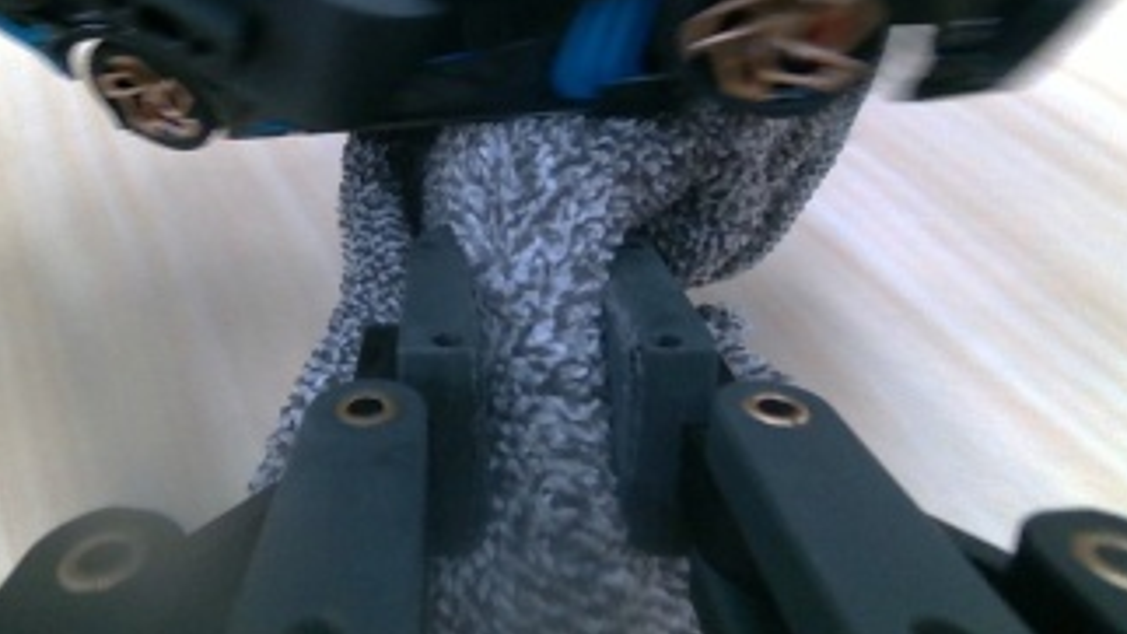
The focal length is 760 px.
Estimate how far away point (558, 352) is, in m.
0.083
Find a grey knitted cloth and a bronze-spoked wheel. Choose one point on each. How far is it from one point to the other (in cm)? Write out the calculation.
Grey knitted cloth: pixel (701, 180), depth ≈ 9.6 cm
Bronze-spoked wheel: pixel (782, 8), depth ≈ 8.0 cm
Gap in the image plane ≈ 1.7 cm
Depth gap = 9.6 − 8.0 = 1.6 cm
Total distance = √(gap in the image plane² + depth gap²) = √(1.7² + 1.6²) = 2.3 cm
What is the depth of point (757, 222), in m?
0.103
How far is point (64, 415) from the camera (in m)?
0.202
